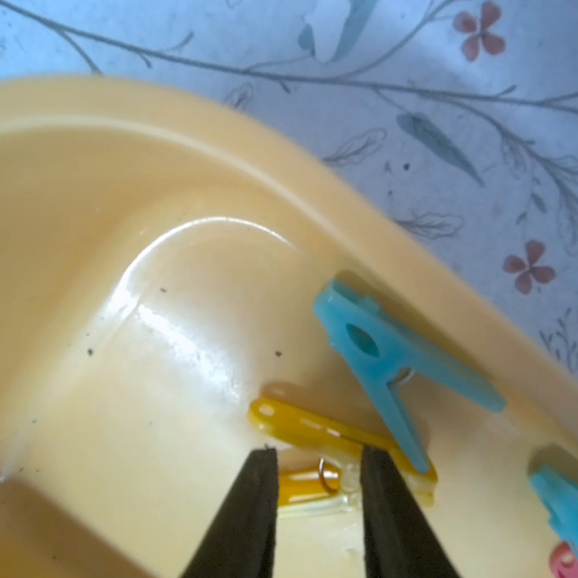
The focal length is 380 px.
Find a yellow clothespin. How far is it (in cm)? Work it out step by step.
Location: (320, 489)
Edges: (321, 513), (351, 425)
Apparent size = √((351 - 321)² + (513 - 425)²) = 93 px
Real size ≈ 2.9 cm
Depth = focal length · real size / apparent size = 380 · 2.9 / 93 = 11.8 cm
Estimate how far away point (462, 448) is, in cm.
11.7
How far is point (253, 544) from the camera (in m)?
0.071
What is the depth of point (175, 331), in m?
0.113
